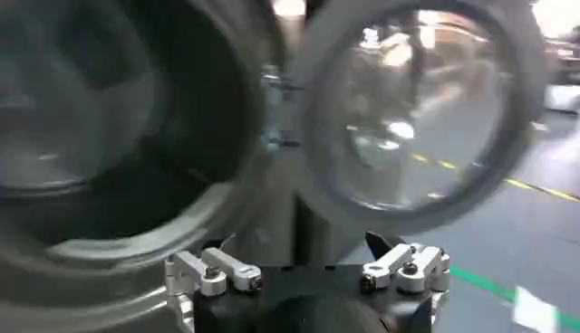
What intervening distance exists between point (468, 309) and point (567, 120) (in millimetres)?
2890

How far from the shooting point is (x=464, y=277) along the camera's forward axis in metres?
0.98

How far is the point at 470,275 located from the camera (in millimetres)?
989

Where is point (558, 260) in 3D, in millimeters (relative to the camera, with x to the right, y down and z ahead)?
(963, 332, 1059)

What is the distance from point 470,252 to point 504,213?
40.2cm

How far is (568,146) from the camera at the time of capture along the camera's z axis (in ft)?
6.99

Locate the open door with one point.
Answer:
(417, 109)

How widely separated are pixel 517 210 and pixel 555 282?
18.62 inches

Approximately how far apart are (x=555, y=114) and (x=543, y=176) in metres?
1.82

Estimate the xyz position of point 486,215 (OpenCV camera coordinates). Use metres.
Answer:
(0.877, 0.217, 1.314)

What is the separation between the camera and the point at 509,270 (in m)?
1.01

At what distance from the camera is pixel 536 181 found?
1626mm

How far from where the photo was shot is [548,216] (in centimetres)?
130.5

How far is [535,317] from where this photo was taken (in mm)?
846

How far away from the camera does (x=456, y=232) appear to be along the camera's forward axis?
1.21 metres
